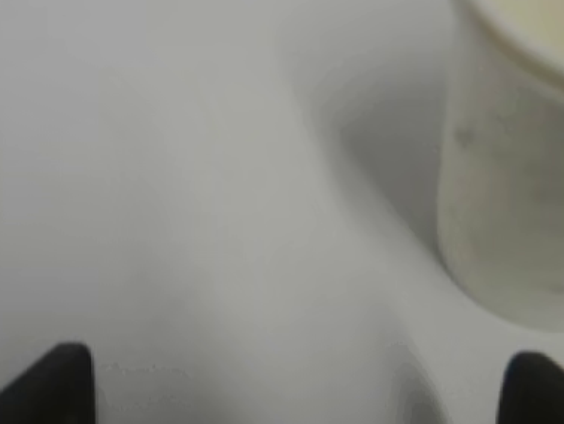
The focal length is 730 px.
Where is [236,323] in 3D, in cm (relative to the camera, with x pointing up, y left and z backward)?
(-2.7, 1.1, -17.7)

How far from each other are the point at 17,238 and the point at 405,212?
102 mm

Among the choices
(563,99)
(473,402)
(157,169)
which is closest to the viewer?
(563,99)

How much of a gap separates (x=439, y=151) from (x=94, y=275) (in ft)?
0.331

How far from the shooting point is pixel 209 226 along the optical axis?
0.194 meters

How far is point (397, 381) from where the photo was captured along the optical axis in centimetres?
16.8

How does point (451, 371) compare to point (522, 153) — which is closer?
point (522, 153)

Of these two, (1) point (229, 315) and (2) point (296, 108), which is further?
(2) point (296, 108)

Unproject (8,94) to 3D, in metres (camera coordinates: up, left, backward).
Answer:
(0.036, 0.083, -0.225)

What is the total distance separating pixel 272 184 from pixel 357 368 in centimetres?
5.8

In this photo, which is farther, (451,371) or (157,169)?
(157,169)

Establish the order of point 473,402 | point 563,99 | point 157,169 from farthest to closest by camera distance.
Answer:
point 157,169, point 473,402, point 563,99

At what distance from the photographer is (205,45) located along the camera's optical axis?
9.39 inches

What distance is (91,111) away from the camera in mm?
221

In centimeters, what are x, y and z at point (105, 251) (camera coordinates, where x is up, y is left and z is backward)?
(-1.0, 4.5, -19.0)

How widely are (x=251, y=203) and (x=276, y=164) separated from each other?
0.61 inches

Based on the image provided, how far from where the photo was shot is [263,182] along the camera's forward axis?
203 mm

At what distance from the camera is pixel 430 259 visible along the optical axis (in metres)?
0.188

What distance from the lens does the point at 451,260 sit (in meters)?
0.182

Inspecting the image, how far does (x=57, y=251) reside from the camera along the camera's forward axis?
0.190 m

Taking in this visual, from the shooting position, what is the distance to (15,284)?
0.603 feet

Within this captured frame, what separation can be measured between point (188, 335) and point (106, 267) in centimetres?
2.9

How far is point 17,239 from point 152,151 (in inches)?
1.73
